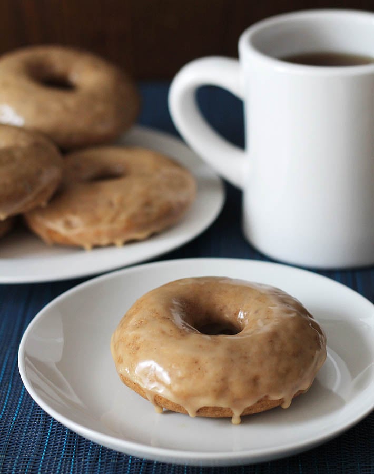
the mug handle at (197, 122) width estimate (m): 0.039
nearer item, the mug handle at (197, 122) vs the glazed donut at (218, 348): glazed donut
d(the glazed donut at (218, 348), the mug handle at (197, 122)) (m): 0.202
the glazed donut at (218, 348) measured length (m): 0.082
max dimension of the mug handle at (197, 122) (m): 0.070
